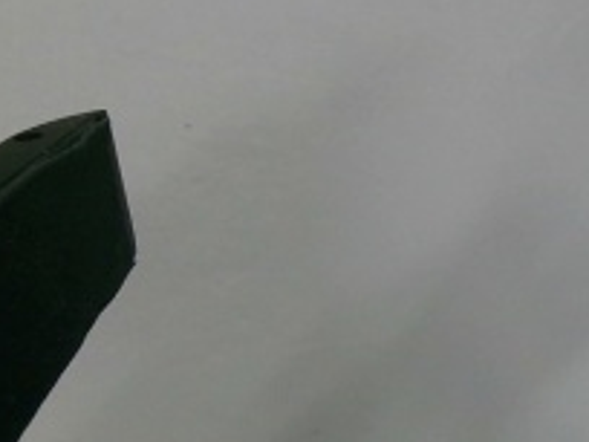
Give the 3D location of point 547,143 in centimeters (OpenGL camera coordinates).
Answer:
(7.7, 2.4, -18.1)

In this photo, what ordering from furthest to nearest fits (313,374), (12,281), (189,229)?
(189,229) > (313,374) > (12,281)

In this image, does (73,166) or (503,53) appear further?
(503,53)

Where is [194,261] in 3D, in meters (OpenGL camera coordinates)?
(-0.027, -0.011, -0.184)

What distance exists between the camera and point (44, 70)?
226 millimetres

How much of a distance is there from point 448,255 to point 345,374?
0.043 meters

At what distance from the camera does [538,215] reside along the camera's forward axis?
0.561ft

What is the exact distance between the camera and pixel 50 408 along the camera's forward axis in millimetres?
172

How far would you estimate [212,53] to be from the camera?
0.715 ft

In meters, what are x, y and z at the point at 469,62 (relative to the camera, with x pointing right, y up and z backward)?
(0.058, 0.052, -0.199)

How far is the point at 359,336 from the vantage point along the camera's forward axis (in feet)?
0.543

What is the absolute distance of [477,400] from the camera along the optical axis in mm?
153

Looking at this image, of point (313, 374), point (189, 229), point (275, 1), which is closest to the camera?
point (313, 374)

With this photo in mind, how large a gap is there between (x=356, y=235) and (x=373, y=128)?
1.45 inches

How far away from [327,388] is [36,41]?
161mm

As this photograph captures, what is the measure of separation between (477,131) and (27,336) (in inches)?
5.75

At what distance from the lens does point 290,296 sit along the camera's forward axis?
0.174 meters

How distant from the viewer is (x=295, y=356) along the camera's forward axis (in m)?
0.166

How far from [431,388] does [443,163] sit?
6.6 centimetres

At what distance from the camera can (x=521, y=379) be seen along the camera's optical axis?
0.501ft

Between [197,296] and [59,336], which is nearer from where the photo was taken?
[59,336]

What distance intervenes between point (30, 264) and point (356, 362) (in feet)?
0.340

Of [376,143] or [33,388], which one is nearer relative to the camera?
[33,388]
